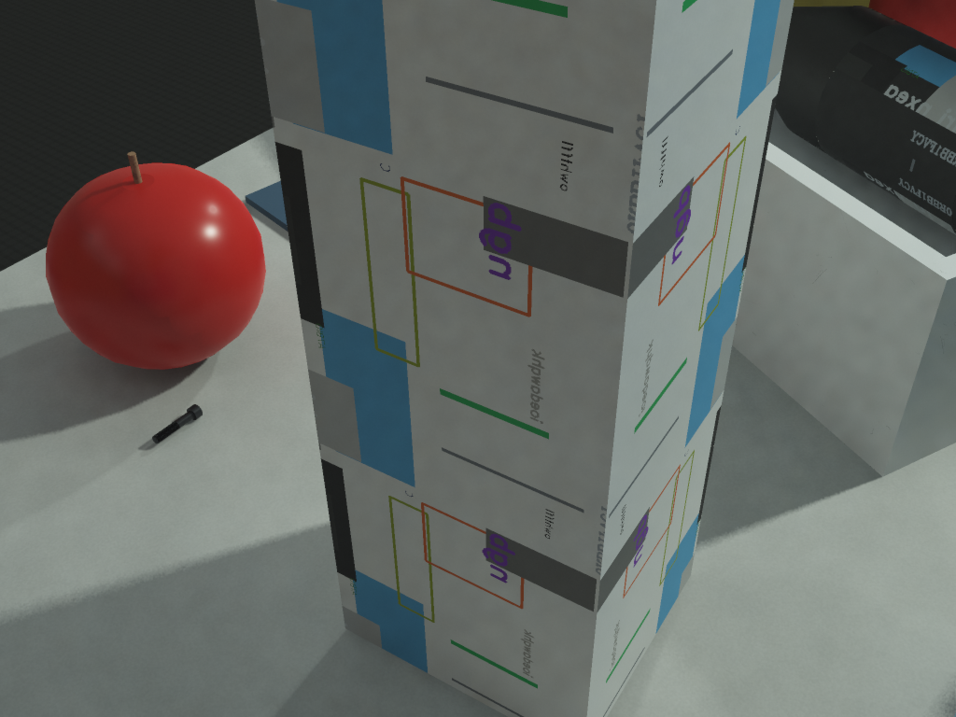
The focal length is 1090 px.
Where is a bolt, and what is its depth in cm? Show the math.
Position in the image: (178, 423)
Edges: (153, 439), (200, 408)
Size in pixels = sqrt((200 - 153)**2 + (439 - 408)**2) = 56 px
Actual size ~ 1.8 cm
Depth = focal length * actual size / size in pixels = 1090 * 1.8 / 56 = 35.0 cm
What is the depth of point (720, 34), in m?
0.17
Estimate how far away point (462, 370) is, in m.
0.21
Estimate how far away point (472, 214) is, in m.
0.18
